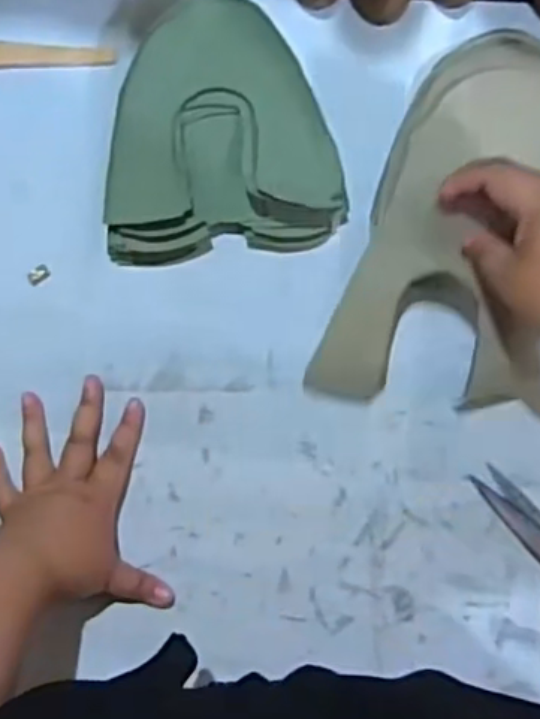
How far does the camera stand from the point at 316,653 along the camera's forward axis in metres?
0.613

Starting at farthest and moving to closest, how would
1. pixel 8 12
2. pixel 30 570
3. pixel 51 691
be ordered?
1. pixel 8 12
2. pixel 30 570
3. pixel 51 691

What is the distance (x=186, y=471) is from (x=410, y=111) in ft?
1.020

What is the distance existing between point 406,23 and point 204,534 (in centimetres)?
41.0

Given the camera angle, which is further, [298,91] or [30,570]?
[298,91]

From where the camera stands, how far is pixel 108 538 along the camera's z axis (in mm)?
608

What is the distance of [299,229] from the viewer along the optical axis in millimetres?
646

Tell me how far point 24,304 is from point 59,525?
0.582ft

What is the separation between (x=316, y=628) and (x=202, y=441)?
15.8cm

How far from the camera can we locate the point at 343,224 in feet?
2.144

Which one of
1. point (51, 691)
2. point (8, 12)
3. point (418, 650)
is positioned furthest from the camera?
point (8, 12)

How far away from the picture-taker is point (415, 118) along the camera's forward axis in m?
0.659

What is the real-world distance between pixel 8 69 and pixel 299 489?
40.1 cm

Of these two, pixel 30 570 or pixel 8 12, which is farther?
pixel 8 12

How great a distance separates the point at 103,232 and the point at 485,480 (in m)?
0.336

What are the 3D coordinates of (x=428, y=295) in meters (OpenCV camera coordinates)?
(0.112, -0.044, 0.638)

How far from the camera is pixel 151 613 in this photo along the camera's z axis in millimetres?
621

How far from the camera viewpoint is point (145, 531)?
632mm

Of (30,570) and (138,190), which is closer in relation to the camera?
(30,570)

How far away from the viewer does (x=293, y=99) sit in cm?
64.6

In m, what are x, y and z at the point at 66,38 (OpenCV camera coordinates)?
(-0.162, -0.253, 0.695)

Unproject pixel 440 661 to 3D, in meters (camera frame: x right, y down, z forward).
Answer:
(0.119, 0.212, 0.607)

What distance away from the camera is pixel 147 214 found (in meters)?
0.638
